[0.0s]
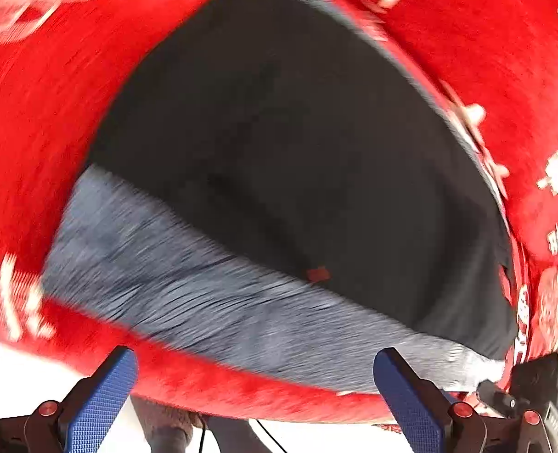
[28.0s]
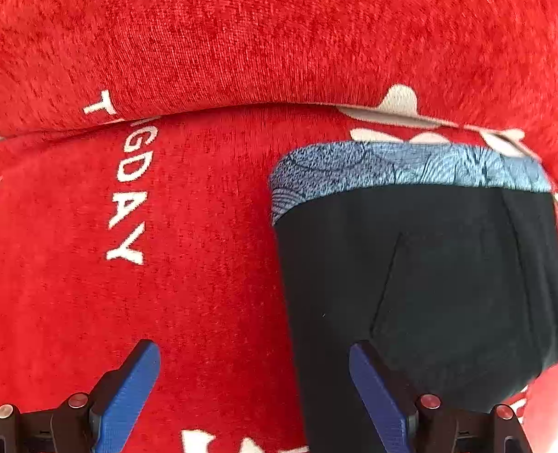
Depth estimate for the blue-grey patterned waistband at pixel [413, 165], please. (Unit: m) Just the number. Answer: 0.162
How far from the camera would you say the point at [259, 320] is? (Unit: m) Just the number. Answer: 0.186
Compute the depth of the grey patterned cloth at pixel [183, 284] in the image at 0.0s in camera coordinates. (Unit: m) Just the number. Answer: 0.131
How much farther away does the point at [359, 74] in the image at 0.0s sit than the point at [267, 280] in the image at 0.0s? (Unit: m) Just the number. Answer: 0.076
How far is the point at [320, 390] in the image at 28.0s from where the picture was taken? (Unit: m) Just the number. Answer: 0.122
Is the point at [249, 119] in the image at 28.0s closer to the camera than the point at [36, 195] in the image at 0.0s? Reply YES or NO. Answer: NO
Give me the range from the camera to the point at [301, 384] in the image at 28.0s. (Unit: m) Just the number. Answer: 0.131
